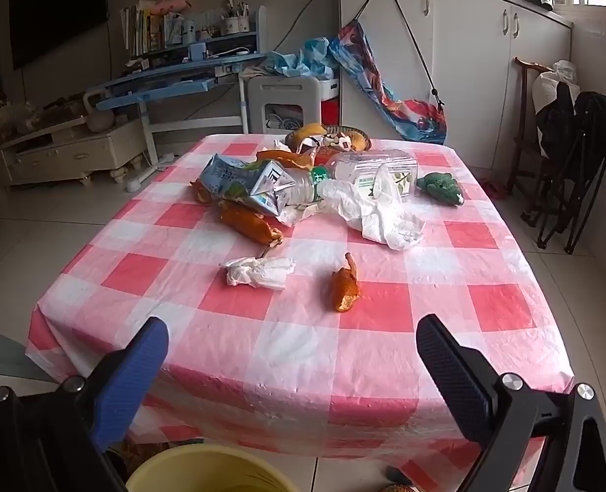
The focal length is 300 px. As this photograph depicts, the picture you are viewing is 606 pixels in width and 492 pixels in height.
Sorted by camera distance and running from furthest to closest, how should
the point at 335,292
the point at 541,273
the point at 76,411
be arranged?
the point at 541,273
the point at 335,292
the point at 76,411

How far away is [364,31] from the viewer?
101.3cm

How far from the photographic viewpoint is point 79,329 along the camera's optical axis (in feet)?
0.67

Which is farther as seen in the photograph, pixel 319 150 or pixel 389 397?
pixel 319 150

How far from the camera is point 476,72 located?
3.381ft

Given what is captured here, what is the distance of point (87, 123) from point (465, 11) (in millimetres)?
1987

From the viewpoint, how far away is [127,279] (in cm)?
25.6

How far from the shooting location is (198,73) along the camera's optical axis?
102.5 cm

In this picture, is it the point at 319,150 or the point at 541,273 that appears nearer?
the point at 319,150

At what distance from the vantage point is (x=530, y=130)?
1.06 meters

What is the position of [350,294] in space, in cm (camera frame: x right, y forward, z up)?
(3.6, 22.7, -3.7)

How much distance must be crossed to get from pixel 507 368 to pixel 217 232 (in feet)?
1.00

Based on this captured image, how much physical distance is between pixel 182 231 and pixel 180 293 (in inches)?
4.00

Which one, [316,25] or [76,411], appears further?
[316,25]

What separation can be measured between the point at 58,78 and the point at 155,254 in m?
2.31

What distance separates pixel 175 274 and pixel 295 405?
0.16 m

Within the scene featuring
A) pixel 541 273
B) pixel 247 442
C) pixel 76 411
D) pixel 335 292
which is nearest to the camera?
pixel 76 411

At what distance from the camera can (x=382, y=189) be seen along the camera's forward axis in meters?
0.33

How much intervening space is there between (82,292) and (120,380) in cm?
23.5

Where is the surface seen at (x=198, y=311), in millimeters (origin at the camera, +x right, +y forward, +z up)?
(-84, 231, -53)

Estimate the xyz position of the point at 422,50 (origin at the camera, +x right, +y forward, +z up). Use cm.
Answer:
(51.8, 101.9, 82.4)

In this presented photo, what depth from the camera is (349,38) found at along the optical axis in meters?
1.02

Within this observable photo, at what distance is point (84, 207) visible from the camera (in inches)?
50.12
